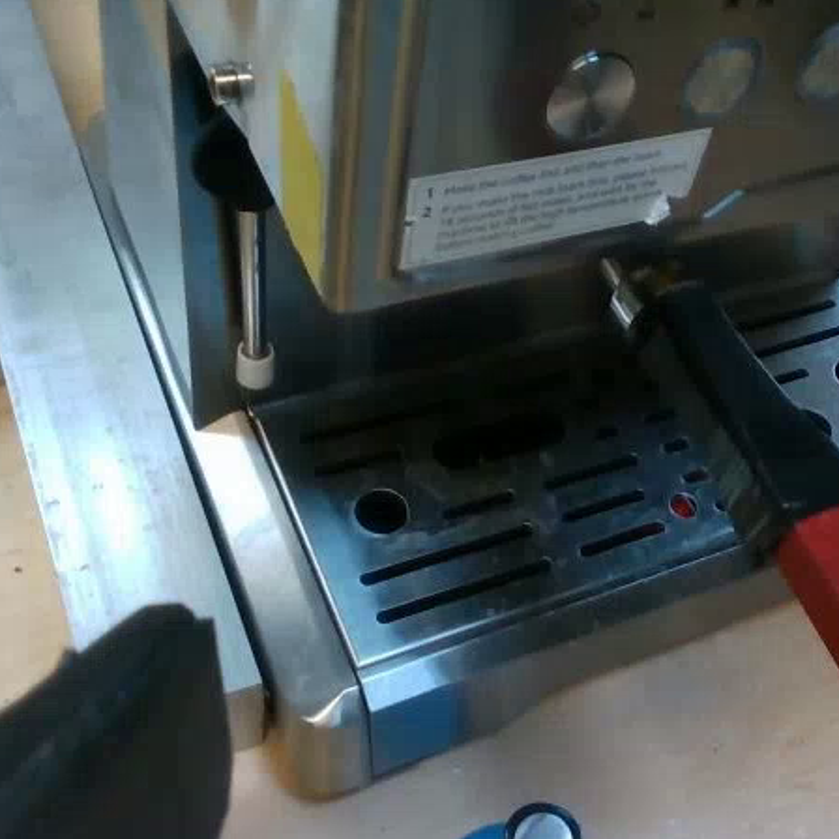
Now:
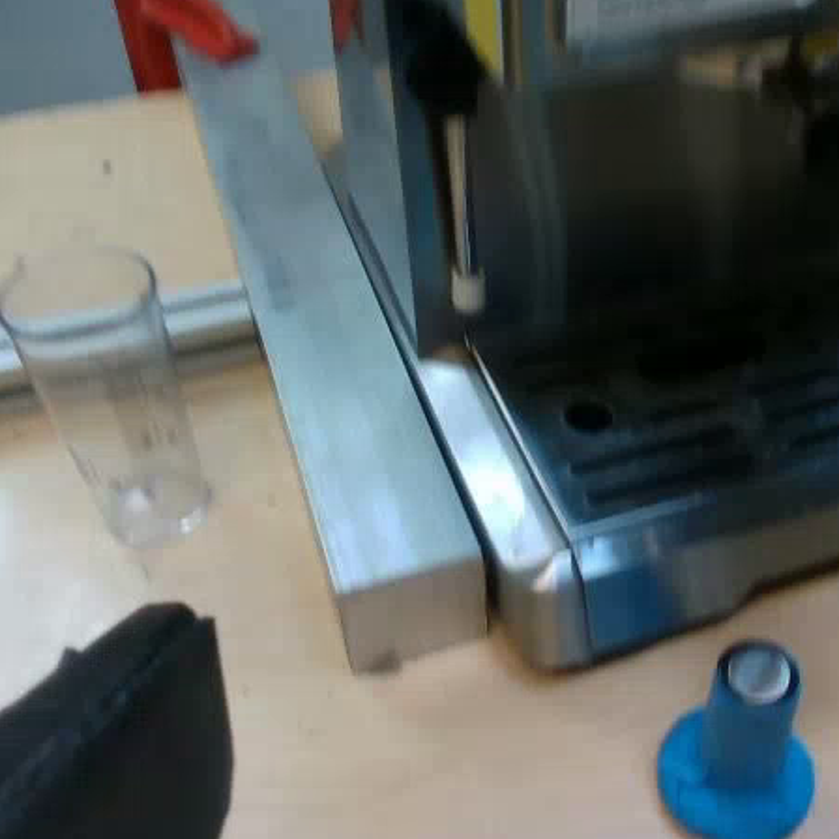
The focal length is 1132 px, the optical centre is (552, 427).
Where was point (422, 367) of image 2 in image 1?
[197, 436]
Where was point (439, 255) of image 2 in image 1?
[223, 331]
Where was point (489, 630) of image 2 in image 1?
[261, 733]
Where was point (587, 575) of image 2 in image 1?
[374, 708]
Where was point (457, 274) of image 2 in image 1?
[244, 353]
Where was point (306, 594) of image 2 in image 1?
hidden
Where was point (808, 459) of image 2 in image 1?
[602, 570]
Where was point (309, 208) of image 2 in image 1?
[64, 210]
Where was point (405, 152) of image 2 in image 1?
[189, 234]
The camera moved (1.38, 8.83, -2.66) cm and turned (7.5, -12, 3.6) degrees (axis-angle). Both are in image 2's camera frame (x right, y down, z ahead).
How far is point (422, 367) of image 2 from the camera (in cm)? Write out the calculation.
In image 1: (197, 436)
Lens distortion: small
With the camera's turn undone = (197, 436) rotated by (-7.5, 12, -3.6) degrees = (448, 597)
Parallax in y = 597 − 367 = 230 px
Pixels from centre = 597 − 427 = 170 px
Depth = (focal length × move down − pixels from centre × move ahead) / parallax = (1132 × 8.83 − 170 × (-2.66)) / 230 = (9995.56 − (-452.2)) / 230 = 10447.76 / 230 = 45.4 cm
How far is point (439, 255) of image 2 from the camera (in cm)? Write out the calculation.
In image 1: (223, 331)
Lens distortion: small
With the camera's turn undone = (223, 331) rotated by (-7.5, 12, -3.6) degrees = (469, 493)
Parallax in y = 493 − 255 = 238 px
Pixels from centre = 493 − 427 = 66 px
Depth = (focal length × move down − pixels from centre × move ahead) / parallax = (1132 × 8.83 − 66 × (-2.66)) / 238 = (9995.56 − (-175.56)) / 238 = 10171.12 / 238 = 42.7 cm
